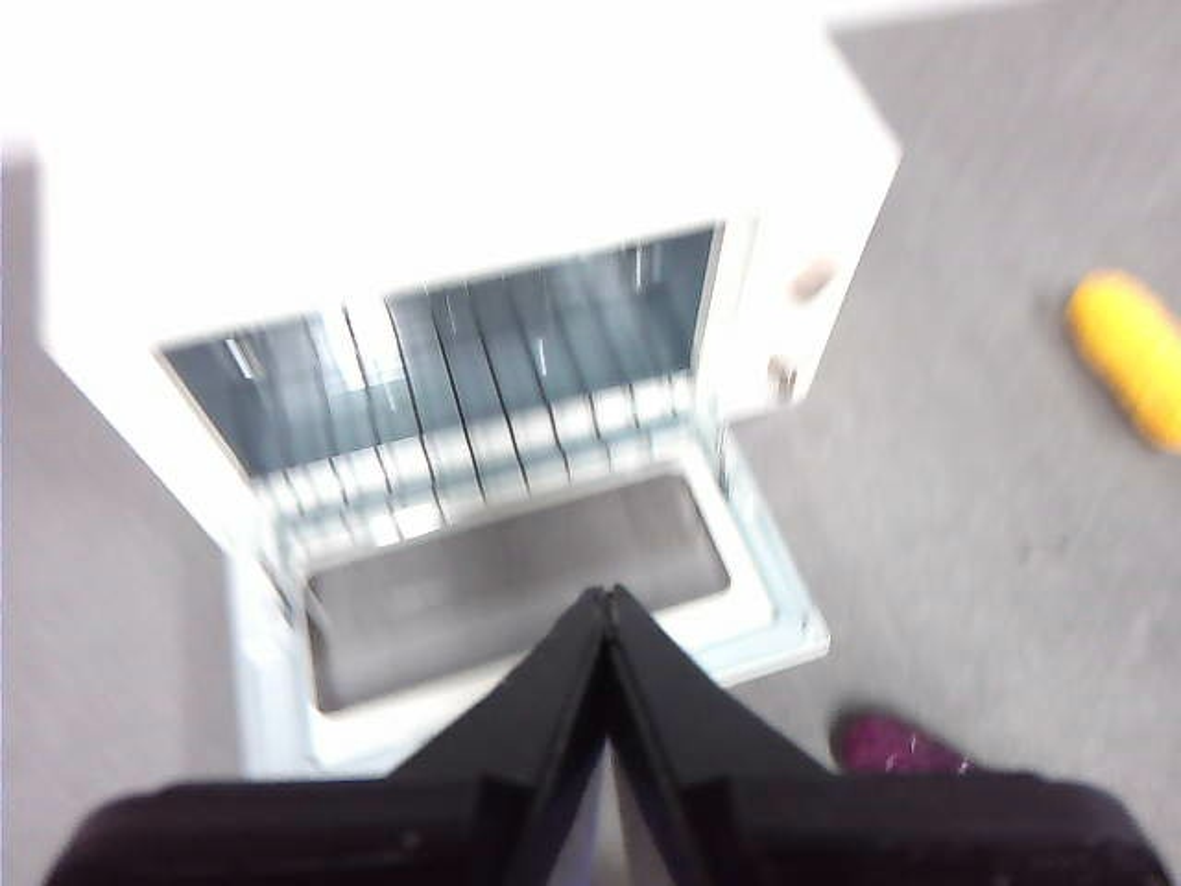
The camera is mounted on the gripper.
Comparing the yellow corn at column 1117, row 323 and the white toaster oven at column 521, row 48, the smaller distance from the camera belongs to the white toaster oven.
